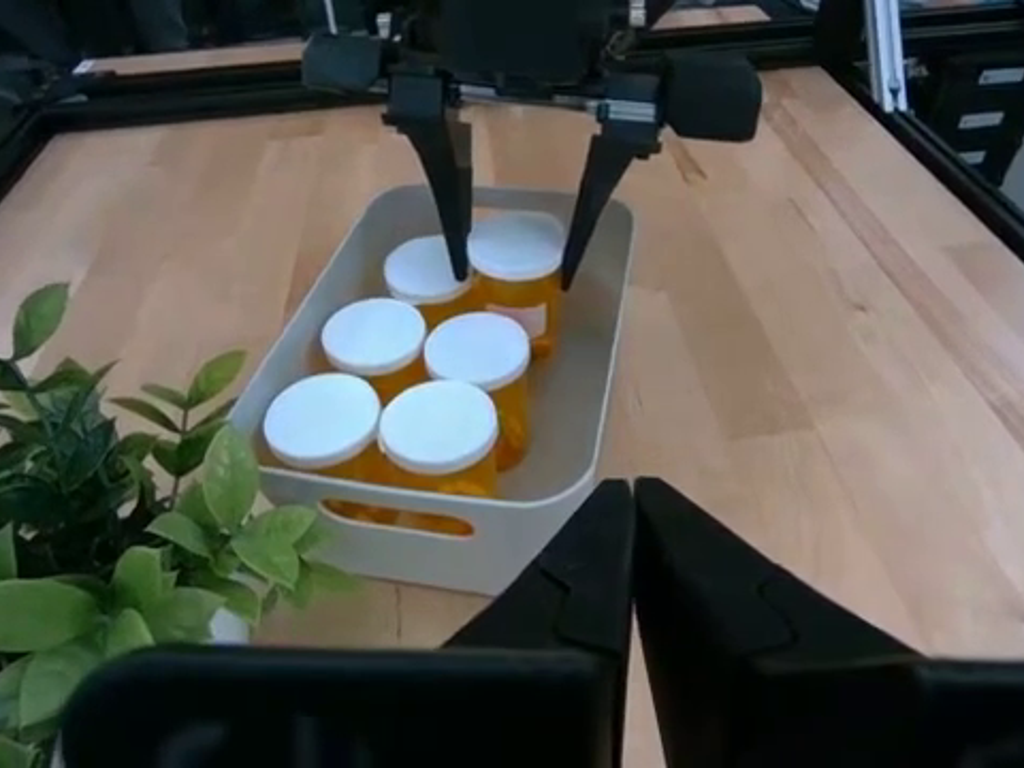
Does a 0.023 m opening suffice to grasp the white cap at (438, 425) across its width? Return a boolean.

False

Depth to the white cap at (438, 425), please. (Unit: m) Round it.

I'd estimate 0.25 m.

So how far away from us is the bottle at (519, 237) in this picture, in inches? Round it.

It's roughly 13 in from the lens.

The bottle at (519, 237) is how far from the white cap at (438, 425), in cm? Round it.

They're about 11 cm apart.

